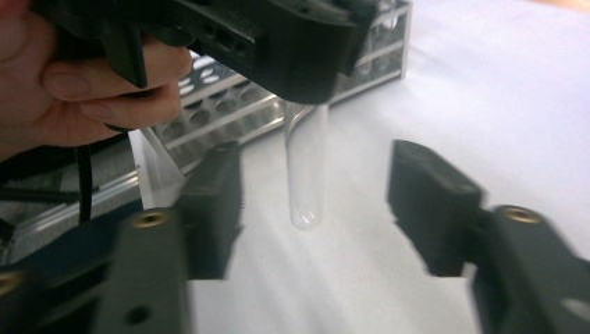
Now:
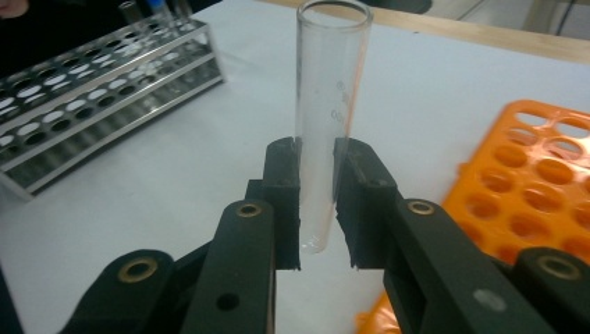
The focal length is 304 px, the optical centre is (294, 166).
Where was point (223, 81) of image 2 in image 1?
[400, 76]
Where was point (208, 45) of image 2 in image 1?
[398, 31]
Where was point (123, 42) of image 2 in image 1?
hidden
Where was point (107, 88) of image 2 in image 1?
hidden
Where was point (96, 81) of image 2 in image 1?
hidden
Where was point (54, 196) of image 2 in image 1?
hidden
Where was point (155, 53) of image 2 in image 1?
hidden
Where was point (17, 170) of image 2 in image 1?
[176, 148]
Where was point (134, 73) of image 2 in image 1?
hidden
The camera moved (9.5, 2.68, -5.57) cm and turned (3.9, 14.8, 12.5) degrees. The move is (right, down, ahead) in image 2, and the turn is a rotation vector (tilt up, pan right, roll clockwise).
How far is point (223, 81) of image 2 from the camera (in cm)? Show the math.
Match in image 1: (400, 76)
Lens distortion: small
Corrected for the turn = (400, 76) rotated by (-3.9, -14.8, -12.5) degrees = (299, 90)
Disparity in x = 299 - 223 = 76 px
Pixels from centre = 299 - 294 = 5 px
Depth = (focal length * move right - pixels from centre * move ahead) / disparity = (304 * 9.5 - 5 * (-5.57)) / 76 = (2888 - (-27.85)) / 76 = 2915.85 / 76 = 38.4 cm
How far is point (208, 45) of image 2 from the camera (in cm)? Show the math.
Match in image 1: (398, 31)
Lens distortion: small
Corrected for the turn = (398, 31) rotated by (-3.9, -14.8, -12.5) degrees = (288, 50)
Disparity in x = 288 - 208 = 80 px
Pixels from centre = 288 - 294 = -6 px
Depth = (focal length * move right - pixels from centre * move ahead) / disparity = (304 * 9.5 - (-6) * (-5.57)) / 80 = (2888 - 33.42) / 80 = 2854.58 / 80 = 35.7 cm
